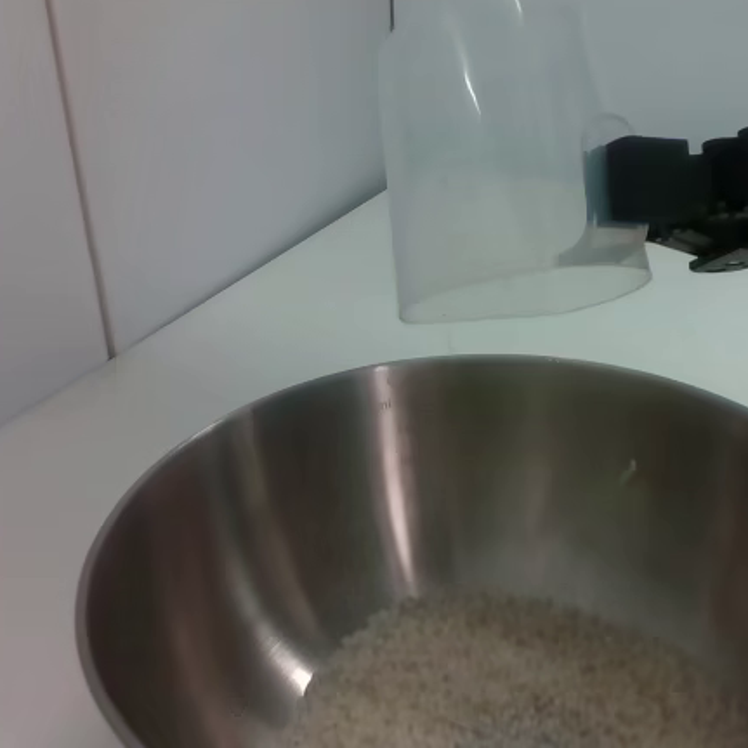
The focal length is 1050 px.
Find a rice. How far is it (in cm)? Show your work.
Pixel: (526, 679)
Endpoints: (323, 671), (703, 671)
Apparent size = 703 − 323 = 380 px
True size ≈ 12.7 cm
Depth = focal length × true size / apparent size = 1050 × 12.7 / 380 = 35.1 cm
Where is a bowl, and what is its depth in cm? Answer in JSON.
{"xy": [413, 490], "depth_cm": 39.6}
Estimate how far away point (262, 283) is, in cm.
69.3
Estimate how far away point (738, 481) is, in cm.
35.1
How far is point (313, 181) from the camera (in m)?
0.784
